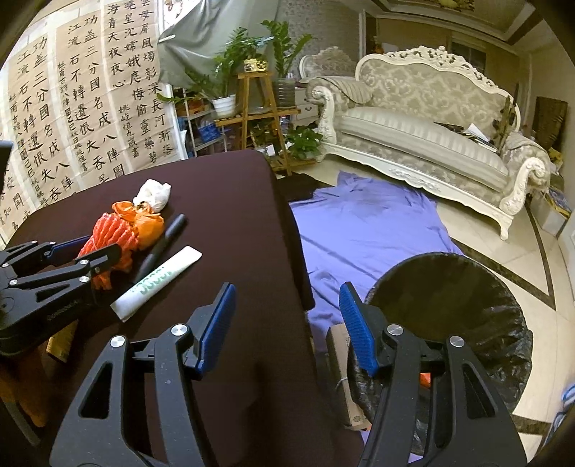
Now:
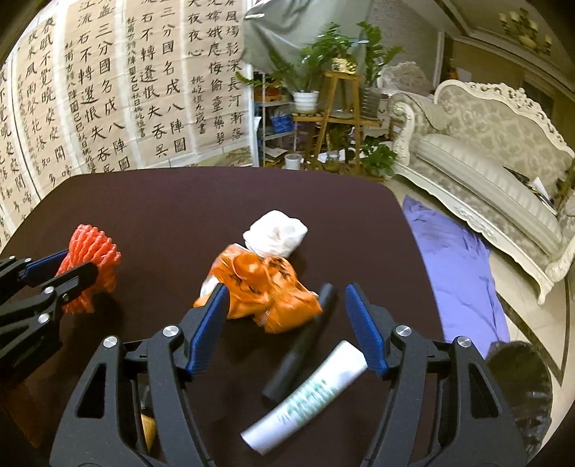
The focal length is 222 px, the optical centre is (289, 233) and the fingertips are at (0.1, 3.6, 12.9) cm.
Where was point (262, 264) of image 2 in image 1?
[134, 206]
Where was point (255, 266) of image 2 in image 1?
[129, 208]
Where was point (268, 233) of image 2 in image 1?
[145, 194]
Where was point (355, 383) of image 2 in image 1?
[189, 268]
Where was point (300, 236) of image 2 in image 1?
[165, 191]
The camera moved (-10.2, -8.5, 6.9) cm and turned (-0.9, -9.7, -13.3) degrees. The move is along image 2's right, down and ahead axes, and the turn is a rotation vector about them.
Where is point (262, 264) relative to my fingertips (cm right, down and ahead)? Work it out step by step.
Same point in image 1: (134, 206)
Lens distortion: too large to triangulate
Depth by eye ≈ 14.3 cm
Right of the camera = (x - centre x) × depth / focal length = (262 - 289) × 14.3 / 222 = -1.7 cm
Down from the camera = (y - centre y) × depth / focal length = (264 - 233) × 14.3 / 222 = 2.0 cm
Offset = (right, down, depth) - fingertips = (-1.7, 2.0, 14.3) - (0.1, 3.6, 12.9) = (-1.8, -1.6, 1.4) cm
Between the fingers? no
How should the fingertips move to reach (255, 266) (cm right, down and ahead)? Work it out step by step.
Same point in image 1: (129, 208)
Lens distortion: too large to triangulate
Depth by eye ≈ 13.9 cm
Right of the camera = (x - centre x) × depth / focal length = (255 - 289) × 13.9 / 222 = -2.1 cm
Down from the camera = (y - centre y) × depth / focal length = (266 - 233) × 13.9 / 222 = 2.1 cm
Offset = (right, down, depth) - fingertips = (-2.1, 2.1, 13.9) - (0.1, 3.6, 12.9) = (-2.2, -1.5, 1.0) cm
Between the fingers? maybe
